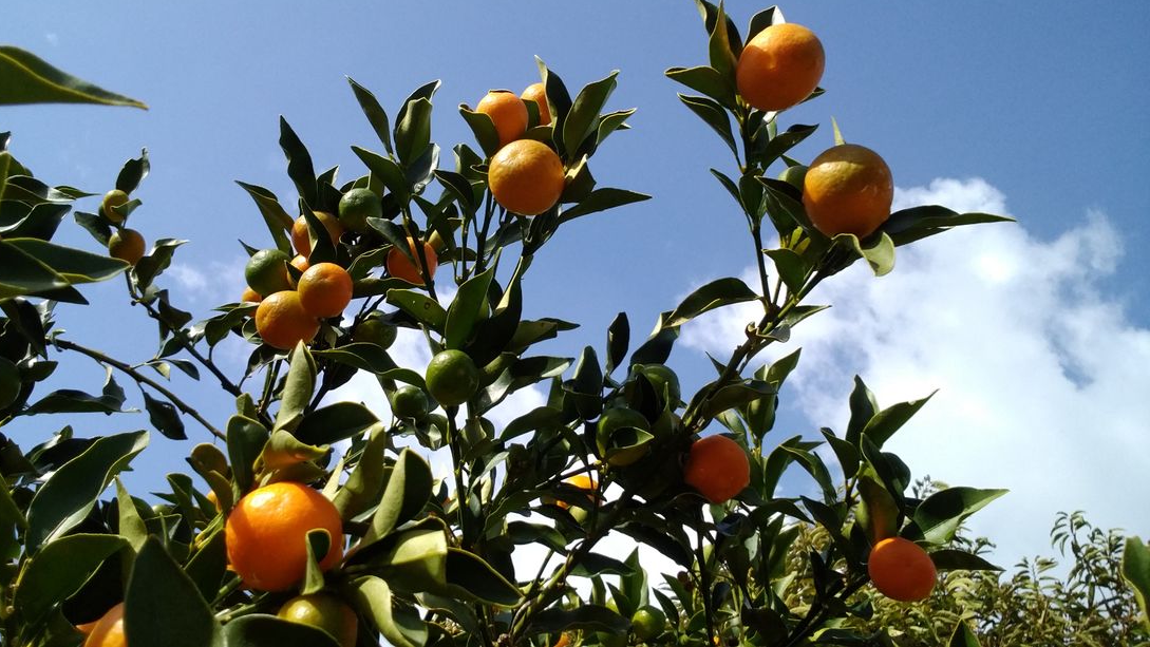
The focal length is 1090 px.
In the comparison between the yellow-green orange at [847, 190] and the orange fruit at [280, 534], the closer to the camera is the orange fruit.
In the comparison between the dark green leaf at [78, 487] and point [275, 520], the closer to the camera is point [275, 520].
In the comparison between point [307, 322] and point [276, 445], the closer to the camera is point [276, 445].
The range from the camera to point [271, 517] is 13.1 in.
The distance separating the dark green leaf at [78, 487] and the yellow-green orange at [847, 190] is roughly 12.8 in.
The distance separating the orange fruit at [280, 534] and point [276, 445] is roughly 1.4 in.
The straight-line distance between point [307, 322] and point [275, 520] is 12.2 in.
